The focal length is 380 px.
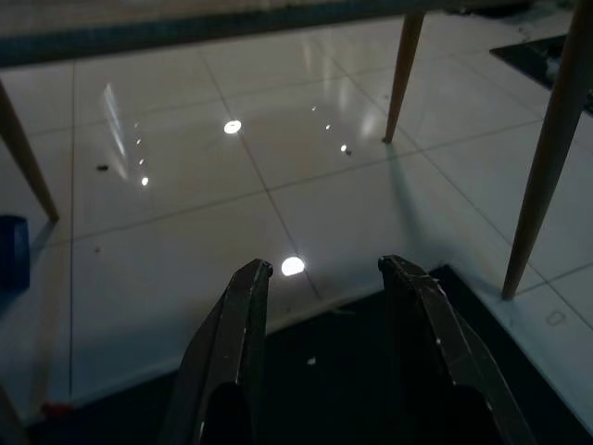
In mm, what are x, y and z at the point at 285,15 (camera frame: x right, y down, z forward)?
(-10, -136, 248)

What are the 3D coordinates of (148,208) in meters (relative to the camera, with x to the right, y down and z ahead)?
(-0.423, -0.038, 1.052)

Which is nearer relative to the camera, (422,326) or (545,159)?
(422,326)

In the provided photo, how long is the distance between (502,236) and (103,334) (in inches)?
39.79

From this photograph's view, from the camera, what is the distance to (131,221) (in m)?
1.020

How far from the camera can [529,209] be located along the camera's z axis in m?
0.711

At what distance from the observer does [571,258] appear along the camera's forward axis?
976mm

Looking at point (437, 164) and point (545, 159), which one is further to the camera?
point (437, 164)

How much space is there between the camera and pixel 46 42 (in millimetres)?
211

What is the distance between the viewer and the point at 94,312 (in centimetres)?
85.1

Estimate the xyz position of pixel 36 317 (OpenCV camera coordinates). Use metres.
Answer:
(-0.590, 0.213, 0.840)

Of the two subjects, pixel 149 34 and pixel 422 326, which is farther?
pixel 149 34

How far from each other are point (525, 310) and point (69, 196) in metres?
1.225

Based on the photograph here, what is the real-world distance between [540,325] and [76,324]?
1.035 metres

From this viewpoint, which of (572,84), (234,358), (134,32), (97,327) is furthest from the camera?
(97,327)

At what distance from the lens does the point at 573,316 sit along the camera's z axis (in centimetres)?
87.0

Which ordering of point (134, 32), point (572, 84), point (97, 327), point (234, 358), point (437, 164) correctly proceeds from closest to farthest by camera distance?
point (234, 358), point (134, 32), point (572, 84), point (97, 327), point (437, 164)

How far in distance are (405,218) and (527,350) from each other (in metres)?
0.423

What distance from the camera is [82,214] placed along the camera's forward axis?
1030 mm

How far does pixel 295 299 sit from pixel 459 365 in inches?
32.48

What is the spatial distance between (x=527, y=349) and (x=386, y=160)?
65.2 centimetres

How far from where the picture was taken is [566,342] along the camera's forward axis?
0.829m

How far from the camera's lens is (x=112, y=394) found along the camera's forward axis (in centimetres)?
74.4
